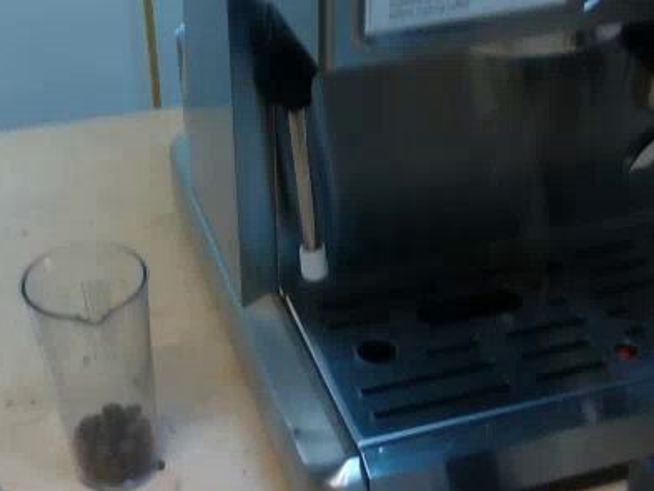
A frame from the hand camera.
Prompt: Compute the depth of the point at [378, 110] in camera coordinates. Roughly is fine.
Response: Roughly 18 in from the viewpoint.

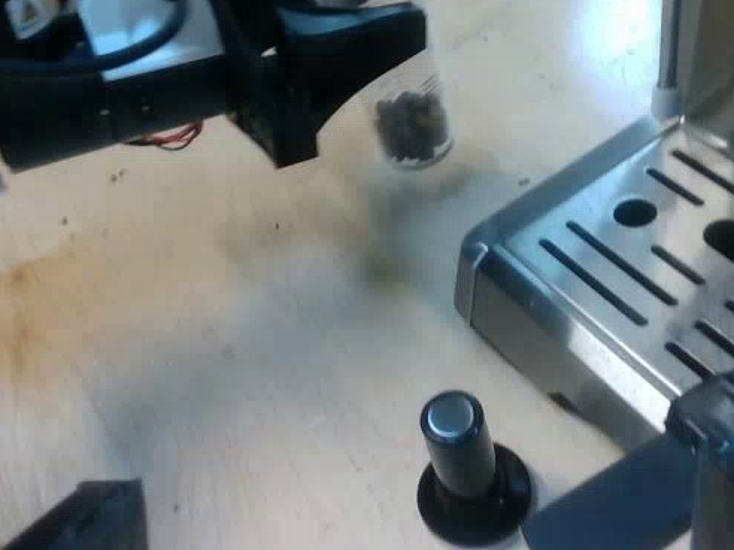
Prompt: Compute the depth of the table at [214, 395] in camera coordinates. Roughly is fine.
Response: Roughly 18 in from the viewpoint.

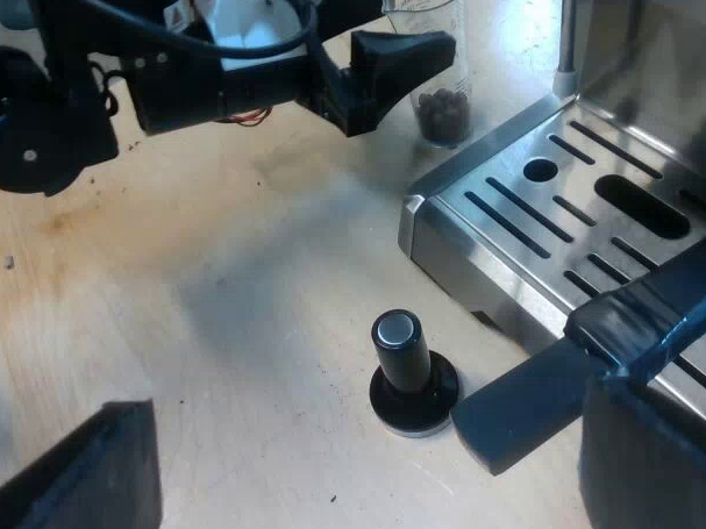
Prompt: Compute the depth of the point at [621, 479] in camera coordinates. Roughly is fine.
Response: Roughly 4 in from the viewpoint.

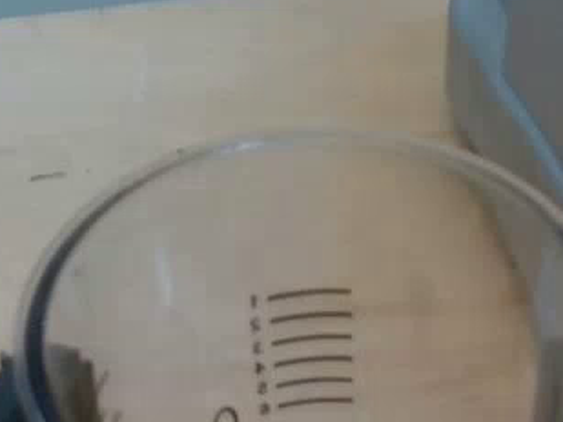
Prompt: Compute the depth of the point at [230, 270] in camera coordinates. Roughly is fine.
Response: Roughly 5 in from the viewpoint.

